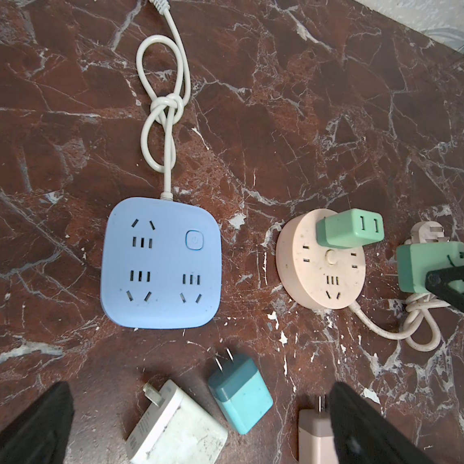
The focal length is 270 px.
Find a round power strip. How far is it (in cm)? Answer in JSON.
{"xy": [322, 273], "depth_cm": 28.3}
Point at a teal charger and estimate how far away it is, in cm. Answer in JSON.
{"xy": [238, 389], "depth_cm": 22.9}
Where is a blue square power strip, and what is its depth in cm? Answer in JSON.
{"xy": [162, 236], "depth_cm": 22.6}
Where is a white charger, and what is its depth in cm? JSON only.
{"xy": [176, 441], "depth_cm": 20.0}
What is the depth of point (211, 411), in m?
0.245
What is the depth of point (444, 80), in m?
0.519
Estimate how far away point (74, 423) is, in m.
0.206
